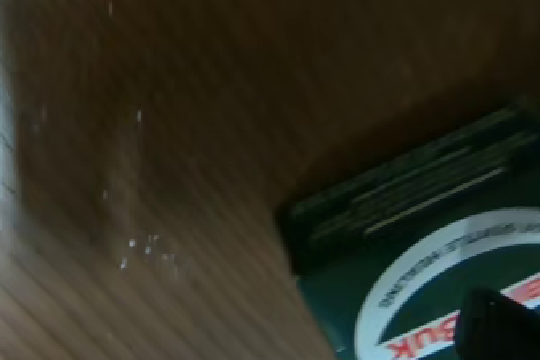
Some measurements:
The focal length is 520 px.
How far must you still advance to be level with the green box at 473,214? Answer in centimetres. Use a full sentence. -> The axial distance from the jaws to the green box at 473,214 is 1.5 centimetres.
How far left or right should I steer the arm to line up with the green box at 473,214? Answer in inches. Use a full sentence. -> The lateral shift required before the jaws line up with the green box at 473,214 is 2.2 inches to the right.
